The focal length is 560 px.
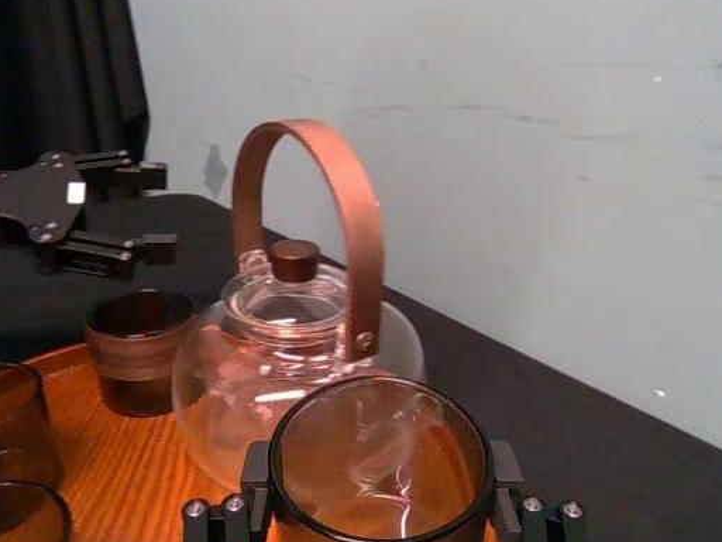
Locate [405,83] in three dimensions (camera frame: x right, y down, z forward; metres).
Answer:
(0.039, -0.165, 0.499)

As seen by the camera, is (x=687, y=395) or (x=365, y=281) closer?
(x=365, y=281)

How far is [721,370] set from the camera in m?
0.34

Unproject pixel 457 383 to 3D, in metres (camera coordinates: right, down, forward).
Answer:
(0.071, 0.082, 0.404)

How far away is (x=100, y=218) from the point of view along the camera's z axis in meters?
0.75

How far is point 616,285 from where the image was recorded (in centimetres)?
38.6

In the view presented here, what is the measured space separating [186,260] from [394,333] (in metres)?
0.38

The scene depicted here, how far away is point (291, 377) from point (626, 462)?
21.3 cm

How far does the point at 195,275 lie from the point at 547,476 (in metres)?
0.39

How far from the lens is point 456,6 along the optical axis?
17.39 inches

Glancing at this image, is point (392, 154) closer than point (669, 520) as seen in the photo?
No

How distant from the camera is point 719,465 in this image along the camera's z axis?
328 mm

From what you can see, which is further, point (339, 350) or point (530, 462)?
point (530, 462)

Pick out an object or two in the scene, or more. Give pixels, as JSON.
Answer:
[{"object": "smoky glass", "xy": [380, 480]}]

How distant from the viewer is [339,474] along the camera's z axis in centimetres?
19.1

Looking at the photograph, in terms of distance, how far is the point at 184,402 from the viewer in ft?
0.95

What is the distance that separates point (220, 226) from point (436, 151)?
0.34 metres

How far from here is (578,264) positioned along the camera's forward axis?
1.331ft
